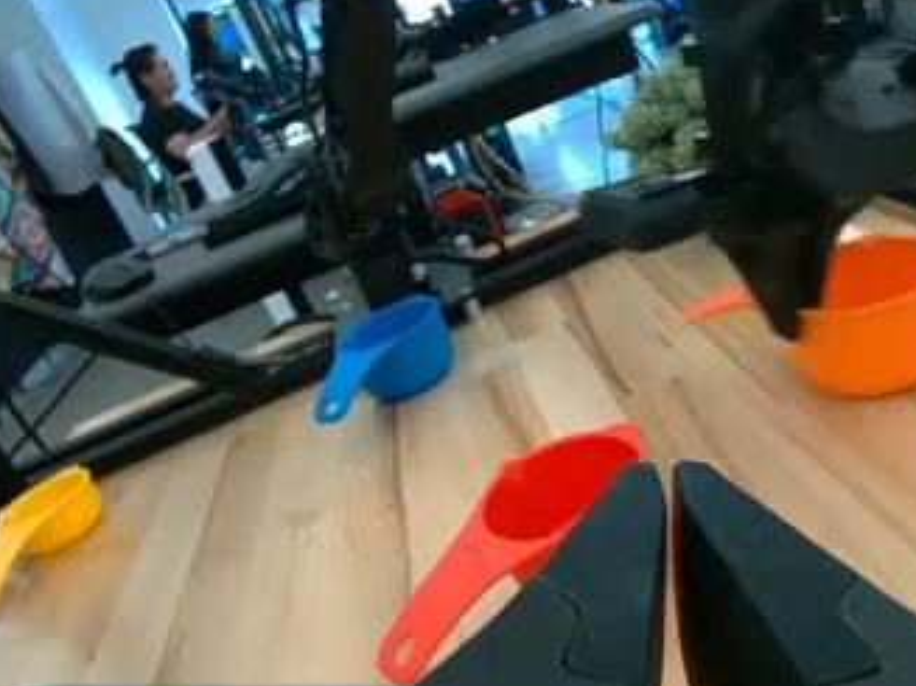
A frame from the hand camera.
Input: How much distance lies between the orange cup @ (878, 331) and the yellow measuring cup @ (54, 513), point to point? I need it in metres. Digits only.
Output: 0.566
Input: Measured side to side, is the blue measuring cup @ (390, 351) larger than 0.047 m? (yes/no)
Output: Yes
Input: Estimate depth: the orange cup @ (878, 331). I need it in metres. Digits only.
Output: 0.423
